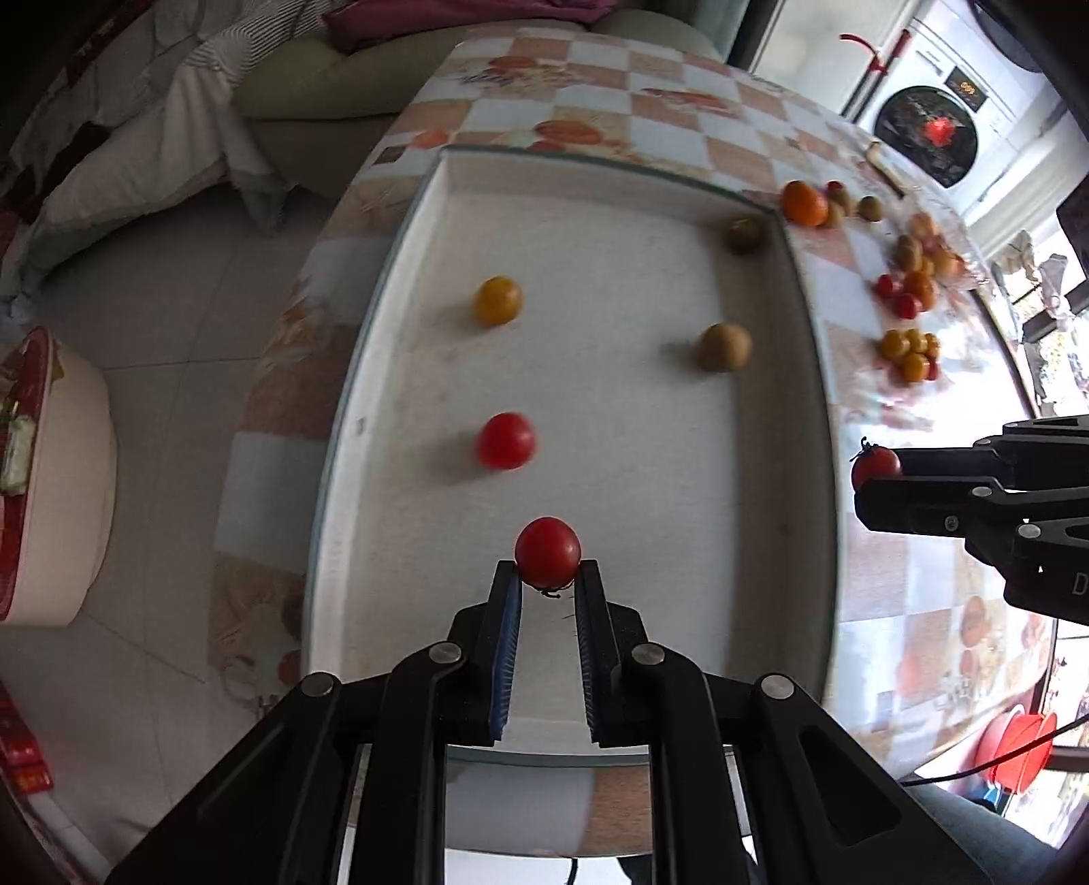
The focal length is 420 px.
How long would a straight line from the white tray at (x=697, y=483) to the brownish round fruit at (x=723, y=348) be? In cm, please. 6.5 centimeters
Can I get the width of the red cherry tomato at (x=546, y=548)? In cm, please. 1.9 centimeters
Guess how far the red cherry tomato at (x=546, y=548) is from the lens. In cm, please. 11.5 centimeters
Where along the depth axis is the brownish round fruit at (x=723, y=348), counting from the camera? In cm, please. 18.1 centimeters
